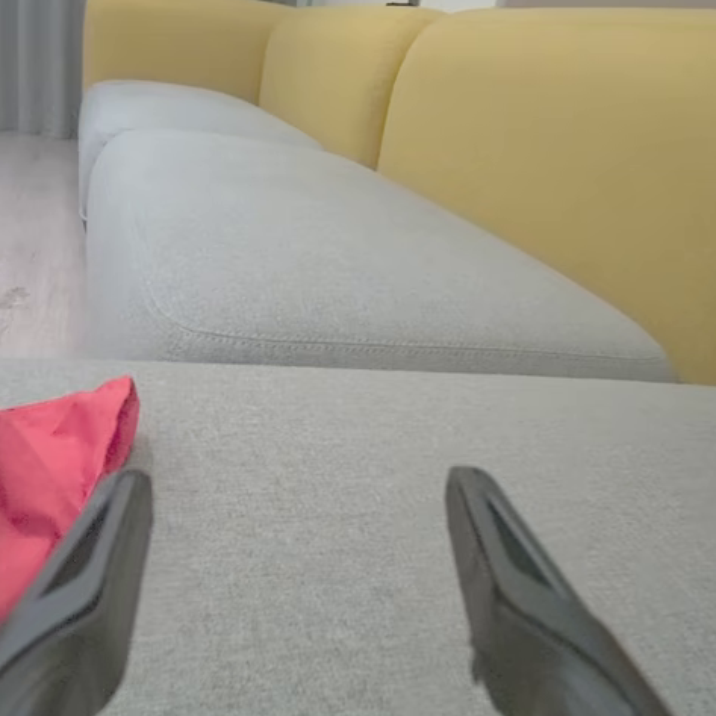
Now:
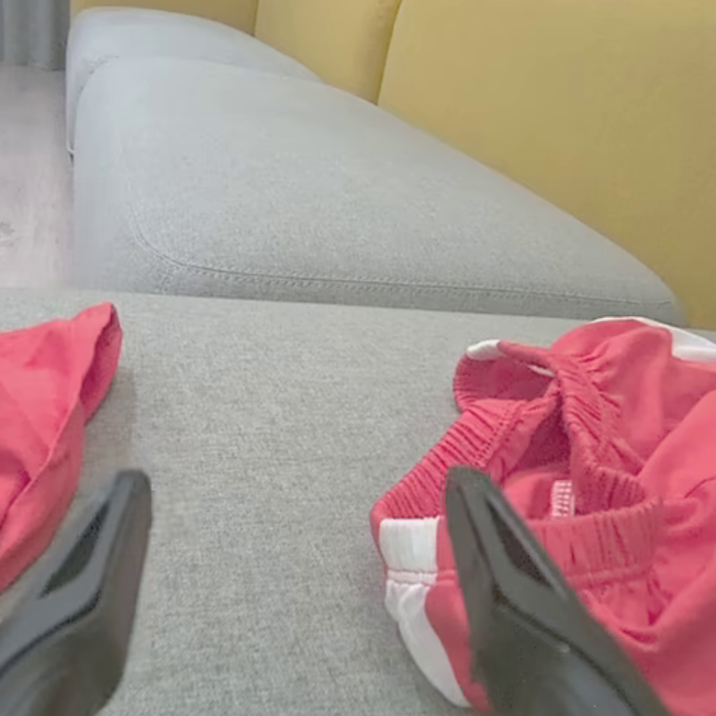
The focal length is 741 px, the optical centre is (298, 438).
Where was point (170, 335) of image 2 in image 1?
[182, 402]
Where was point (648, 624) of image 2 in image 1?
hidden
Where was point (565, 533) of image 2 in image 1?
hidden
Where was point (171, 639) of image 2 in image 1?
[188, 681]
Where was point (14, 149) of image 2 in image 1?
[28, 215]
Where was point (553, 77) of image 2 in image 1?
[542, 144]
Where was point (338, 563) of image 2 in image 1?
[336, 611]
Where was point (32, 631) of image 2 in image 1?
on the gripper
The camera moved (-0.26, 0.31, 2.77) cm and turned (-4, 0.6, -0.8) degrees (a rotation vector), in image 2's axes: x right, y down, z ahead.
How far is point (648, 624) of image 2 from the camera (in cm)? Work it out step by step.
In image 1: hidden, so can't triangulate
Depth by eye ≈ 17.4 cm
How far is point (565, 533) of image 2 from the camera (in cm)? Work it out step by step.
In image 1: hidden, so can't triangulate
Depth by eye ≈ 18.0 cm
